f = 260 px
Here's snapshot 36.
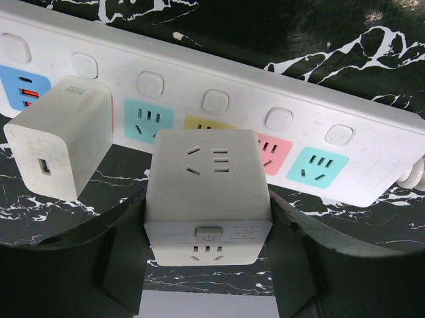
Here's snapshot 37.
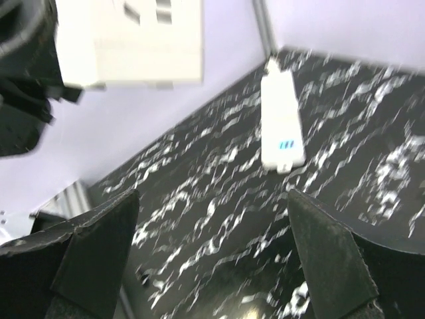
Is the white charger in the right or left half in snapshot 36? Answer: Left
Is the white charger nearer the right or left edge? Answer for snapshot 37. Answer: Right
